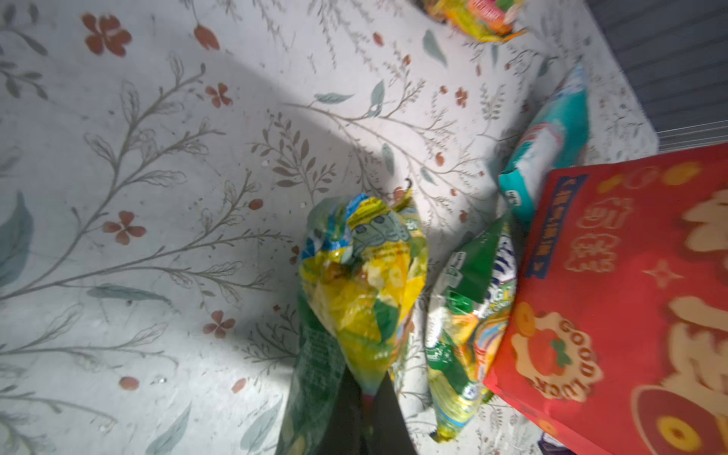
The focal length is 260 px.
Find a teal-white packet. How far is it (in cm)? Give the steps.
Location: (546, 145)
Endpoints: (510, 204), (587, 93)
Span in pixels = sqrt((587 - 510)**2 + (204 - 93)**2) = 135 px
Physical span ~ 13.6 cm
Distance = focal length * physical span / span in pixels = 260 * 13.6 / 135 = 26.2 cm
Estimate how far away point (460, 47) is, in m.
0.227
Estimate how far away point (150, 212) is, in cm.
12.2
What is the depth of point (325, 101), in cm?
16.5
